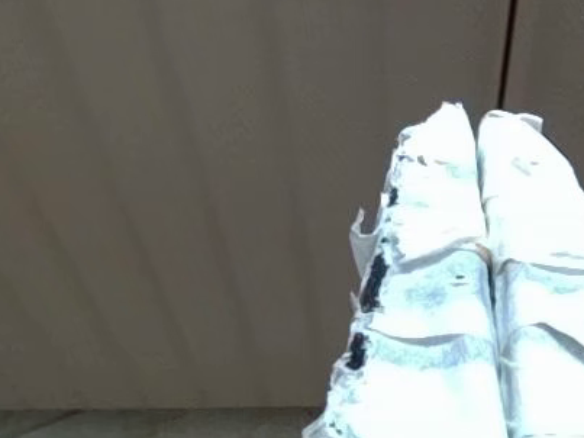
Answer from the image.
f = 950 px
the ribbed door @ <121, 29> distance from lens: 0.399 m
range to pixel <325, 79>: 0.416 m
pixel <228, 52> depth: 0.406 m
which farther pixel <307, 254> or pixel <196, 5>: Pixel <307, 254>
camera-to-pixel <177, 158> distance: 0.474 m
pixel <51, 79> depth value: 0.429 m
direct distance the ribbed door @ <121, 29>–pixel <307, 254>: 0.193 m
